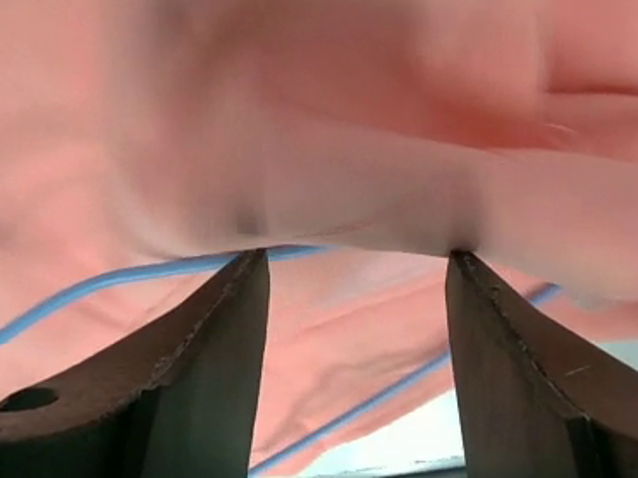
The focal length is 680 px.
Q1. distance from camera to the surface at [110, 435]?
A1. 6.5cm

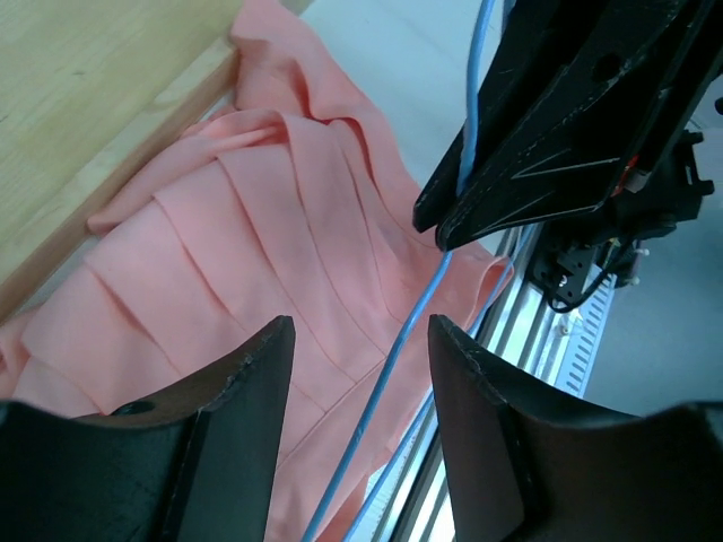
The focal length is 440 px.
Q2. distance from camera to the surface at [507, 52]?
A2. 15.7cm

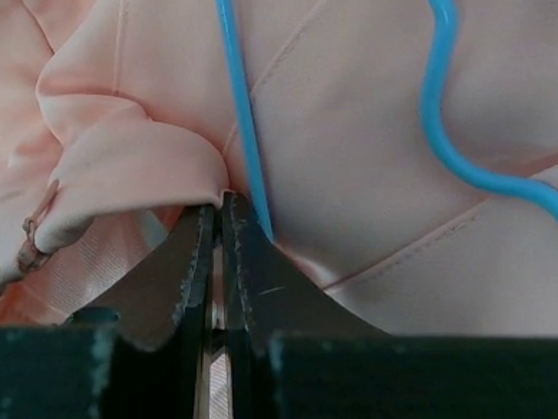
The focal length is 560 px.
Q3. distance from camera to the surface at [347, 362]?
A3. 3.5cm

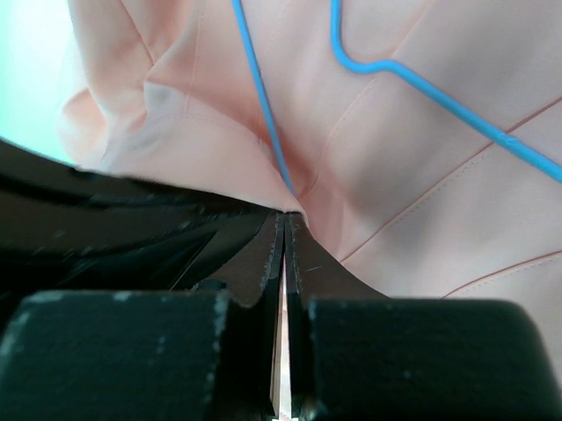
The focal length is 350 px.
Q4. distance from camera to the surface at [433, 246]?
A4. 14.6cm

